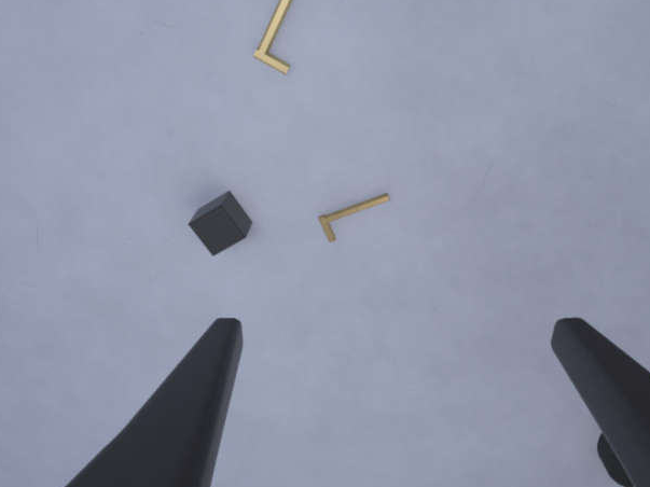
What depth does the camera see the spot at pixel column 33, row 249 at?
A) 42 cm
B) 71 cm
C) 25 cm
A)
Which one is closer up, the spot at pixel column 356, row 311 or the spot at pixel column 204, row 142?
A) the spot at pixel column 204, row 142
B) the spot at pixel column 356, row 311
A)
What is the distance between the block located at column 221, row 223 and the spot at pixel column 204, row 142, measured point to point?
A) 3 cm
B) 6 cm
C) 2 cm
B)
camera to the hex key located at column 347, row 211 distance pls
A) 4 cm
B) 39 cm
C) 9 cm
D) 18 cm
B)
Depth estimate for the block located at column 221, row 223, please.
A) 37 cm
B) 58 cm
A)
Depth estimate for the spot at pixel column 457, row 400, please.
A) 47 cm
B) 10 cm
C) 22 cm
A)
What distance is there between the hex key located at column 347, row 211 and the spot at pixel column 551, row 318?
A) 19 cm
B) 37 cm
A)
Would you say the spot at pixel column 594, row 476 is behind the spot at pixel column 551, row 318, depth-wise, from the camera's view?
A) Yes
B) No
A)
